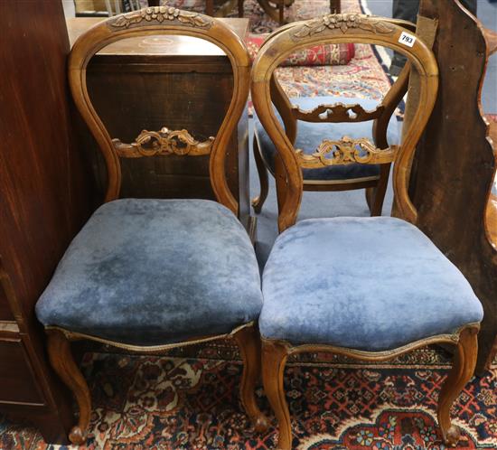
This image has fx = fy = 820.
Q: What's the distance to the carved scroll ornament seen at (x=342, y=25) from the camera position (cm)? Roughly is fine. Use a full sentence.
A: Along the camera's viewing axis, the carved scroll ornament seen at (x=342, y=25) is 172 centimetres out.
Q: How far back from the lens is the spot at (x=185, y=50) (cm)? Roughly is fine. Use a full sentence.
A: The distance from the camera to the spot at (x=185, y=50) is 186 centimetres.
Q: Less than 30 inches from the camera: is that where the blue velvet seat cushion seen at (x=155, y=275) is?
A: No
